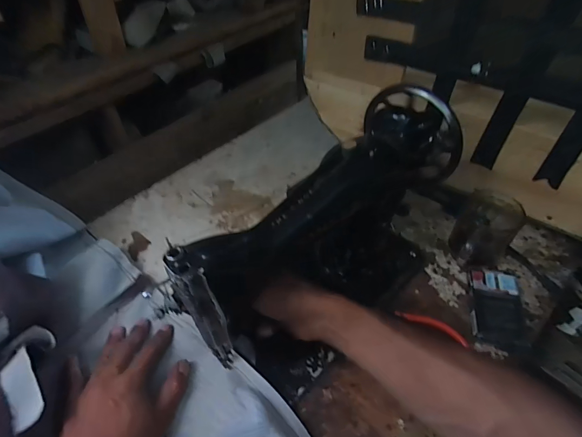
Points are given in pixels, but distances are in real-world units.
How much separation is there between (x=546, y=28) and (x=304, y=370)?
0.46 meters

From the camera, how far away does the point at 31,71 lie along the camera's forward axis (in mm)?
558

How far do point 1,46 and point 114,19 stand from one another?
0.24m

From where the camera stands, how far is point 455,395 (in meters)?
0.30

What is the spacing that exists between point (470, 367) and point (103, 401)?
33.7 cm

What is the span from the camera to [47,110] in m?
0.53

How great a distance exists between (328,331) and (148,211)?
0.38m

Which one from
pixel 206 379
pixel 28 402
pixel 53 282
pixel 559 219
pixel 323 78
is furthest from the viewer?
pixel 323 78

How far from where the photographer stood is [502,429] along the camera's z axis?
0.28 m

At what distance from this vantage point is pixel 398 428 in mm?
352

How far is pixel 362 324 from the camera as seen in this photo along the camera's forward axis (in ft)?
1.09

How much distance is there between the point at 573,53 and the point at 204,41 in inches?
23.19

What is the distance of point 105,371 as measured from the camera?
353mm

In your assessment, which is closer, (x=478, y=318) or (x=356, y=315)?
(x=356, y=315)

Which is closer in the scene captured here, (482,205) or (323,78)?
(482,205)

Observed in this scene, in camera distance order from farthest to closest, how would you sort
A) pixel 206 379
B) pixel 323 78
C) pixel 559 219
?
pixel 323 78 → pixel 559 219 → pixel 206 379

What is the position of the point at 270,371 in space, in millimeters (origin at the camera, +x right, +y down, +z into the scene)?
(-23, 175, 396)

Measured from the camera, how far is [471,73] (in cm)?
43.7

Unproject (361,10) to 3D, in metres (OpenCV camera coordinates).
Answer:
(0.096, -0.285, 0.475)

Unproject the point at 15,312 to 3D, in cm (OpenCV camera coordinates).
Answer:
(-28.8, 9.9, 36.3)

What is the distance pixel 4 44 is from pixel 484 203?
85.6 cm

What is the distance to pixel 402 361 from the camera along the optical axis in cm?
32.4

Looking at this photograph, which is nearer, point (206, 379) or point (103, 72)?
point (206, 379)
